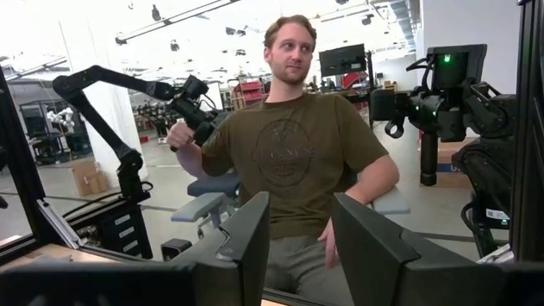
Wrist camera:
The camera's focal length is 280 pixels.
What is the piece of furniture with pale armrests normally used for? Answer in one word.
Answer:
Sitting
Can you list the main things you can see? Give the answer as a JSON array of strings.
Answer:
["man", "t-shirt", "chair", "robot arms", "gripper jaws", "monitor", "cardboard box", "black drawer unit"]
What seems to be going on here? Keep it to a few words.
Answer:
Holding a robot arm by hand
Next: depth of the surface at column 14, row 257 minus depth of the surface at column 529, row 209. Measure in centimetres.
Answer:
32.3
